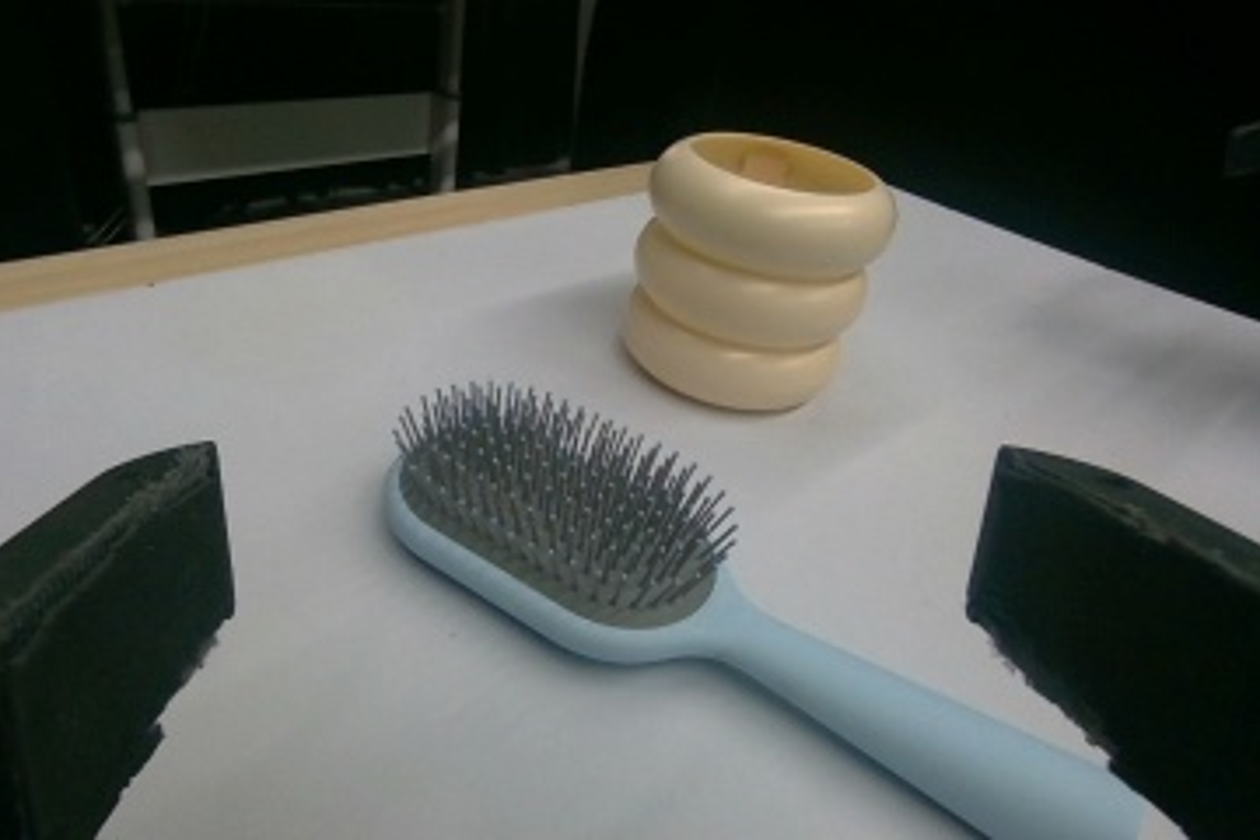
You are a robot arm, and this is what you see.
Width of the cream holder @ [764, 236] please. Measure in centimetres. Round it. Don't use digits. nine centimetres
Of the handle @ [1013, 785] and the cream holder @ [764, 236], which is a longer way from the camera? the cream holder
